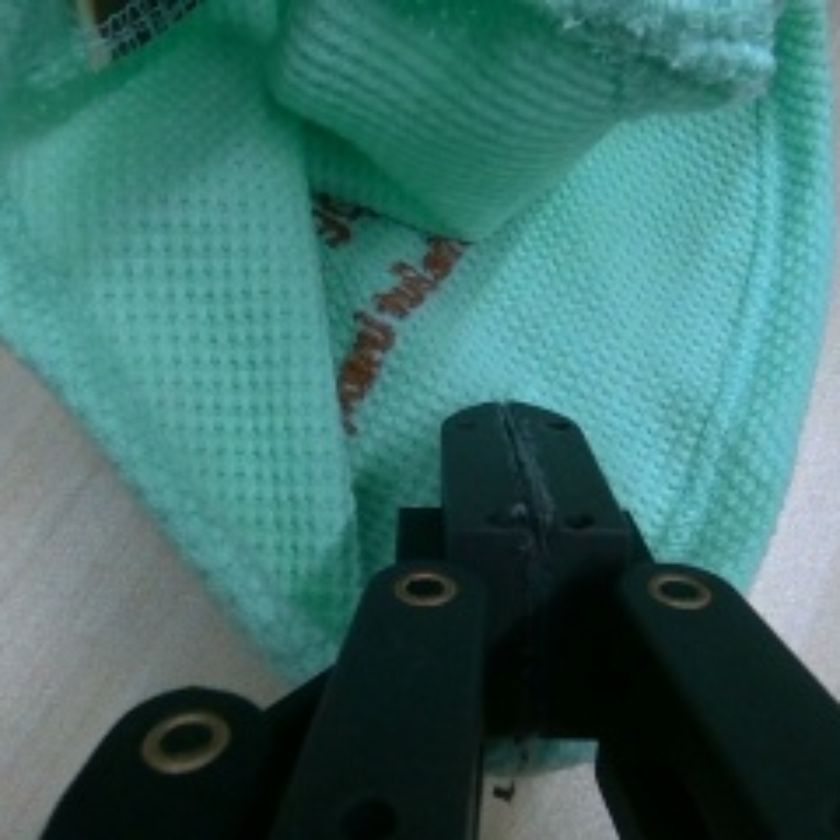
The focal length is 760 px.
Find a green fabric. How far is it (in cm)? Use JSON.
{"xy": [222, 351], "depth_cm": 9.1}
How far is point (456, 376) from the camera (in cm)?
10.0
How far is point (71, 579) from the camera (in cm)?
10.4
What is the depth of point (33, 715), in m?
0.098
